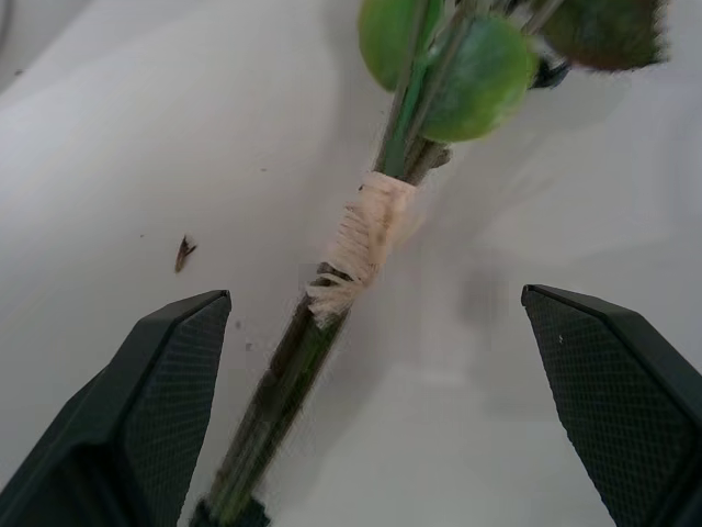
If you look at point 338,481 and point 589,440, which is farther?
point 338,481

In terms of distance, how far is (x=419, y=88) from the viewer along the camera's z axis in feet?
0.319

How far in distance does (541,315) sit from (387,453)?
0.057 metres

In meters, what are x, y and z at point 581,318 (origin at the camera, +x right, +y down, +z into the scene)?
(0.044, 0.011, 0.081)

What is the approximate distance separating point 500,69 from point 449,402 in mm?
85

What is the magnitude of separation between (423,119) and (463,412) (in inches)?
3.09

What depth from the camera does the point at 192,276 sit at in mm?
124

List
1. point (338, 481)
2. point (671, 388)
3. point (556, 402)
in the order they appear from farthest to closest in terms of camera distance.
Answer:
point (338, 481), point (556, 402), point (671, 388)

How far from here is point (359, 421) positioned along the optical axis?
0.394 ft

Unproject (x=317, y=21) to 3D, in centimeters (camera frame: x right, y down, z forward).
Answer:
(-0.8, -7.2, 13.0)

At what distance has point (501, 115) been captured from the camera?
98mm

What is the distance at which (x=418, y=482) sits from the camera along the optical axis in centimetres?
11.9

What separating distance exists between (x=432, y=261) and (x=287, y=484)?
7.3cm

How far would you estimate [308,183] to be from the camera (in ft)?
0.411

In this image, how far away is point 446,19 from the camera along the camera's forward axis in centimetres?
9.3

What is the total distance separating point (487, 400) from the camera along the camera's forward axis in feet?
0.391

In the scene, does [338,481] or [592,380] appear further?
[338,481]

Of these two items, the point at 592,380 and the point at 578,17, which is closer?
the point at 592,380

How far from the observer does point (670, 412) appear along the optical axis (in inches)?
2.37

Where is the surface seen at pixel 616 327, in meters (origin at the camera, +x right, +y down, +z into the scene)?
(0.046, 0.011, 0.073)

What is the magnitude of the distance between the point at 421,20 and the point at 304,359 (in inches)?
3.24

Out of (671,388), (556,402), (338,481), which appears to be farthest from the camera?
(338,481)

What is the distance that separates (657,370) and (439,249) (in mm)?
63
